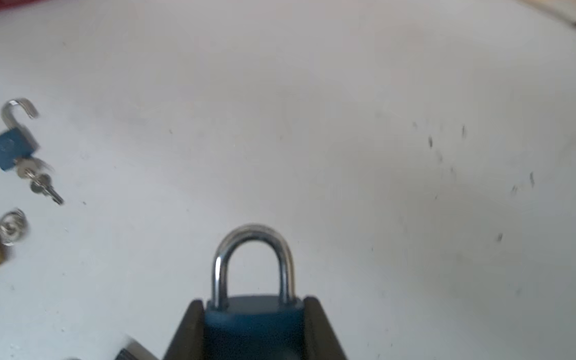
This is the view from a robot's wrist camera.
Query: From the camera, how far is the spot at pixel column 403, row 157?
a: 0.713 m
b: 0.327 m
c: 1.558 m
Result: b: 0.327 m
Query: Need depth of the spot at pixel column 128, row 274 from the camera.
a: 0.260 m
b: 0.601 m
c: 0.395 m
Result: a: 0.260 m
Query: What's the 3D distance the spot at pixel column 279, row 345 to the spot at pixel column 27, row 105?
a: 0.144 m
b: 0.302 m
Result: b: 0.302 m
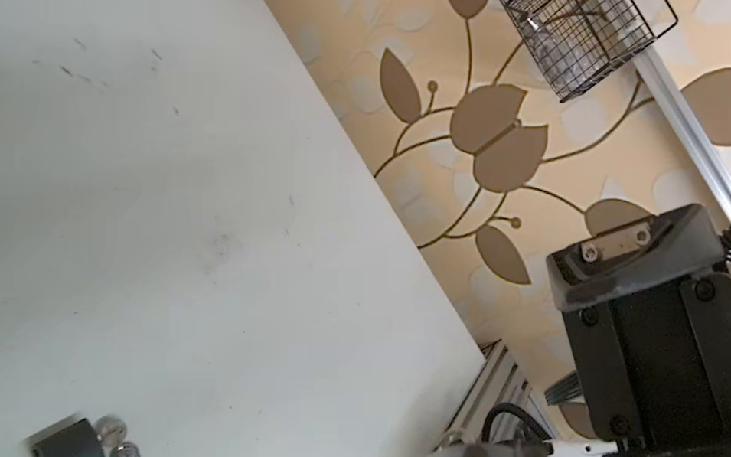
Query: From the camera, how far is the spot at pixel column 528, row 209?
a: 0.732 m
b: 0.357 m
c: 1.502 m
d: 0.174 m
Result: a: 0.732 m
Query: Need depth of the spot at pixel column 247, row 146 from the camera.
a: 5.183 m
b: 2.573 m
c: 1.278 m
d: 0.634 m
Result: d: 0.634 m
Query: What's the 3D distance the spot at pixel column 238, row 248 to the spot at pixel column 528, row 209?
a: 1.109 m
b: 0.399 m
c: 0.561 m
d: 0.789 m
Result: b: 0.399 m
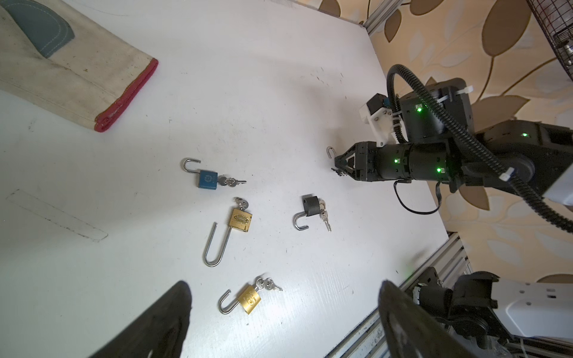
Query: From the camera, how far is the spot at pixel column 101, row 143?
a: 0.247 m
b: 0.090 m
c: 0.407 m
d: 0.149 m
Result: a: 0.247 m
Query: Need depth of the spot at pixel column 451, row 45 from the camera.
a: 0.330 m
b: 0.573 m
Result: b: 0.573 m
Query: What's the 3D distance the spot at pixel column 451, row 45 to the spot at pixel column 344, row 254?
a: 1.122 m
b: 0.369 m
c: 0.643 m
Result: c: 0.643 m
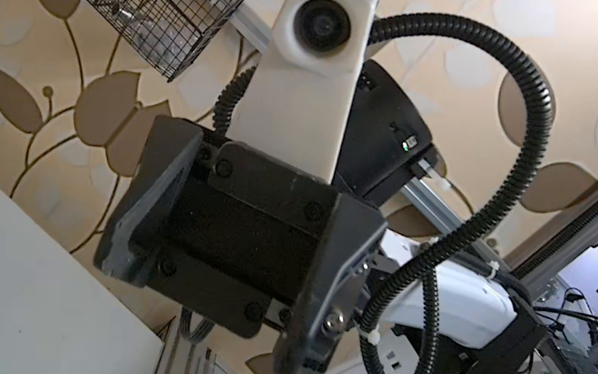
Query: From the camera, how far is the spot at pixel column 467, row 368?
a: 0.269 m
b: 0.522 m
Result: b: 0.522 m
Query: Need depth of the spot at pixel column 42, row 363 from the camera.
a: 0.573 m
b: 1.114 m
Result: a: 0.573 m
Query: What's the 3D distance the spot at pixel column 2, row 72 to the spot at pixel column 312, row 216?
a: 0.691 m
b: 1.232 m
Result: a: 0.691 m
